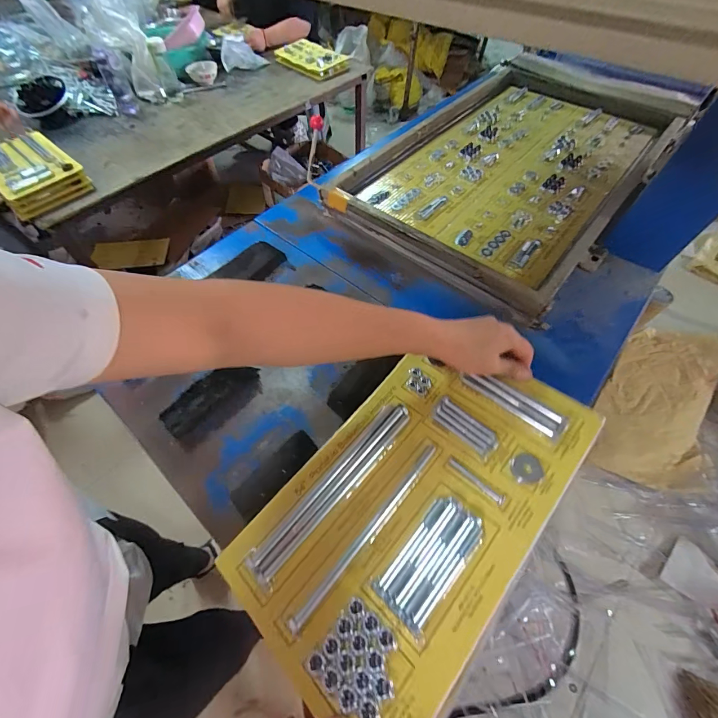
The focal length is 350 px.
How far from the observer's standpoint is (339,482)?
0.40 metres

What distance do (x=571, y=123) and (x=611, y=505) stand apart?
1.32 meters

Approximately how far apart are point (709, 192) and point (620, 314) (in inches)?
8.45

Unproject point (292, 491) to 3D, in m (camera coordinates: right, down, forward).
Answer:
(-0.077, 0.151, 0.400)

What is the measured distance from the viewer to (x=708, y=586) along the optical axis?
3.990ft

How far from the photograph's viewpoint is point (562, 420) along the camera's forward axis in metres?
0.40

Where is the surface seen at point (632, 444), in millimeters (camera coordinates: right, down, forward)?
(1075, 337, 1409)

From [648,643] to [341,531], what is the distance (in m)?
1.44

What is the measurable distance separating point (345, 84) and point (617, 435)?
2.02m

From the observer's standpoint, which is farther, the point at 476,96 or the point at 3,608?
the point at 476,96

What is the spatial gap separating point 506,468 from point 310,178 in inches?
25.45

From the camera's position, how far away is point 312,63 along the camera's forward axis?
162.4cm

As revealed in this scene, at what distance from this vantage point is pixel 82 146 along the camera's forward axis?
4.383ft

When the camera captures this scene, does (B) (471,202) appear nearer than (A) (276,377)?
No

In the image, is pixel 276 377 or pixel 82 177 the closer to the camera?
pixel 276 377

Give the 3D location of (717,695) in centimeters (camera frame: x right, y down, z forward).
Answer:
(107.0, 100.4, 110.6)

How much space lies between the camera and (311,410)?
1.611 ft

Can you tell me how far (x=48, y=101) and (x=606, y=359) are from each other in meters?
2.27

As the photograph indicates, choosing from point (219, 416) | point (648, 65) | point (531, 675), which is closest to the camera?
point (219, 416)

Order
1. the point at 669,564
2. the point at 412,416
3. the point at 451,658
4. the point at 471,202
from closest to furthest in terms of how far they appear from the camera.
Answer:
1. the point at 451,658
2. the point at 412,416
3. the point at 471,202
4. the point at 669,564

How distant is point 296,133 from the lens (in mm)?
2321

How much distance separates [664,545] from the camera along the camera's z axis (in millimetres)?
1310

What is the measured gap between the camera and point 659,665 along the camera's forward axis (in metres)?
1.15
